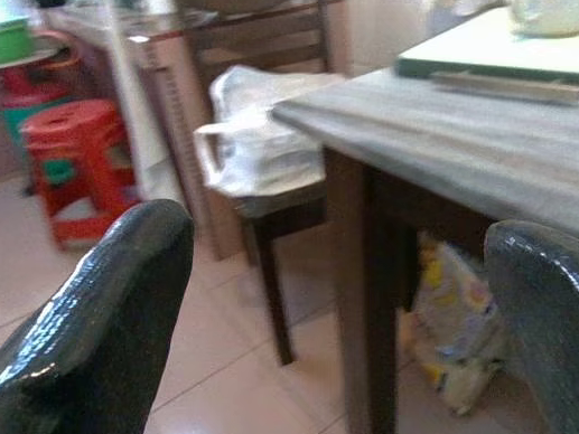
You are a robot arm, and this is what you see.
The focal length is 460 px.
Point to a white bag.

(259, 144)

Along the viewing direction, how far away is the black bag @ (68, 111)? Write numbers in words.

black bag not visible

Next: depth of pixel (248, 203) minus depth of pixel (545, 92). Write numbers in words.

twenty inches

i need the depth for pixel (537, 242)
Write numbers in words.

three inches

